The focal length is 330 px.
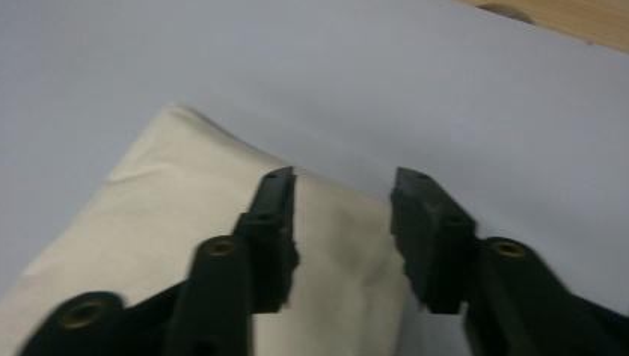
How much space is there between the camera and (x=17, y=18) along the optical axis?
22.7cm

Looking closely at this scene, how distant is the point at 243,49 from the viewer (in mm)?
197

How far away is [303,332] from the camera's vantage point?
12.9 centimetres

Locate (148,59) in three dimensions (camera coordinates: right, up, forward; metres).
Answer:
(-0.102, 0.073, 0.200)

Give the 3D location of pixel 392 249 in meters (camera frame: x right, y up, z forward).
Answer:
(0.034, -0.031, 0.141)

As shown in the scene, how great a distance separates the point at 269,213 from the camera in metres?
0.078

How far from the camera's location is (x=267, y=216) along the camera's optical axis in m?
0.077

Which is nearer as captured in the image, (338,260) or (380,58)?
(338,260)

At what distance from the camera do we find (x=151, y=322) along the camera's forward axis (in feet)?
0.204

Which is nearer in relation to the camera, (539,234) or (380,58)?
(539,234)

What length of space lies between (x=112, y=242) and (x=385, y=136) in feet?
0.459

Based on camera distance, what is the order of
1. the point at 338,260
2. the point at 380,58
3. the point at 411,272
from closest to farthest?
the point at 411,272 < the point at 338,260 < the point at 380,58

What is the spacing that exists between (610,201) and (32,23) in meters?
0.355

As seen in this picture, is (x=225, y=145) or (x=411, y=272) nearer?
(x=411, y=272)

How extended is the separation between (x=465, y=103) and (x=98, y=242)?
7.60 inches

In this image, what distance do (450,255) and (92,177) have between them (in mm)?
173

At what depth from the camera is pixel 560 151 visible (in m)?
0.156

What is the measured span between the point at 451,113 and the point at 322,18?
0.100 m

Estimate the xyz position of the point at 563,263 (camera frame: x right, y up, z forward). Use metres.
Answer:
(0.102, -0.035, 0.135)

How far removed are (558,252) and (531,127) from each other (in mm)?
62

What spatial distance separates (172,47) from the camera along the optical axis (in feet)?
0.664

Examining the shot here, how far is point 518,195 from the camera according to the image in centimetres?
14.8

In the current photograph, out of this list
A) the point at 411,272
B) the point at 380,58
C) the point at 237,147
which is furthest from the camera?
the point at 380,58
